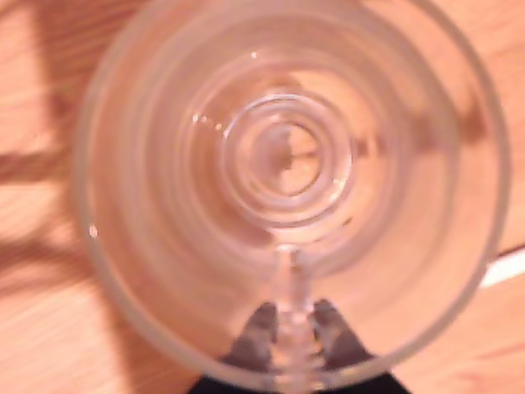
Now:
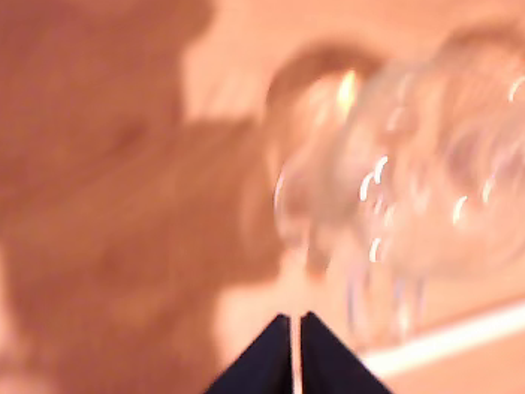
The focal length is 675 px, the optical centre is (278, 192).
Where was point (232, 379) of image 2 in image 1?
on the gripper
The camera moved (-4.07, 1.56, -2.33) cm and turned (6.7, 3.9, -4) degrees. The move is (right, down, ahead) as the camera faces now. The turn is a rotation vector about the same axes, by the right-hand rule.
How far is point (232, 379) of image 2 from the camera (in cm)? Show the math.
Same point in image 1: it moves with the camera, so can't triangulate
Depth ≈ 10.3 cm
